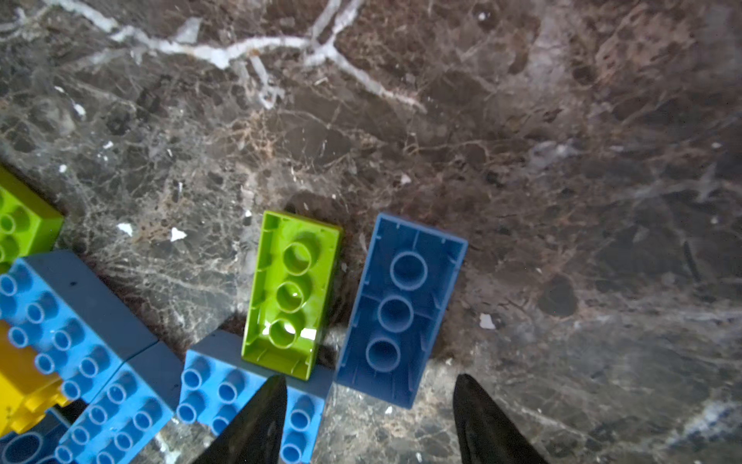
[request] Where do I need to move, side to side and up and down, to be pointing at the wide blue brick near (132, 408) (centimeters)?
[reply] left by 10.9 cm, down by 3.3 cm
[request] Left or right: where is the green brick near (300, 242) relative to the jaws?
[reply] left
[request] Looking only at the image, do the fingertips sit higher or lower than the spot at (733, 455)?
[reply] higher
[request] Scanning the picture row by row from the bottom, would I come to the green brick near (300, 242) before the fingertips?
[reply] no
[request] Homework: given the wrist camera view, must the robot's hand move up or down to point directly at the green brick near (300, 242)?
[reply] up
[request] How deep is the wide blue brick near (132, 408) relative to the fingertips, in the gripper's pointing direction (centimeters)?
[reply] 1.5 cm
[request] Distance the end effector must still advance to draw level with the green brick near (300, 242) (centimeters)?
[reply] 3.2 cm
